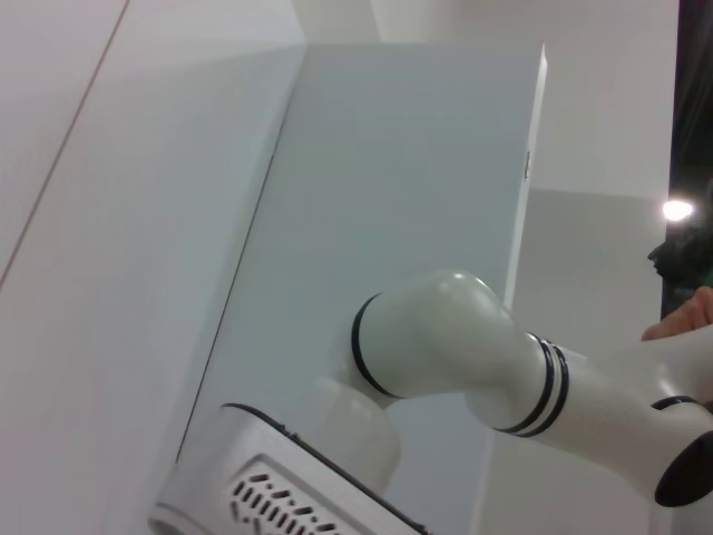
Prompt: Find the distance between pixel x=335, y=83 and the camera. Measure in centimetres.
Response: Depth: 107.3 cm.

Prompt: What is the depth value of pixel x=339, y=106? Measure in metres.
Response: About 1.049 m.

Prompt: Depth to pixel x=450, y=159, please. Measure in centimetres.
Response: Close to 96.4 cm.

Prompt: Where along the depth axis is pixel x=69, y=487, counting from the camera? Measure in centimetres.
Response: I'd estimate 67.6 cm.

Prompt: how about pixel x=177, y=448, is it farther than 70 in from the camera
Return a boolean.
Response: false

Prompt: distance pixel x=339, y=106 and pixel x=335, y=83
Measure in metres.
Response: Around 0.049 m.

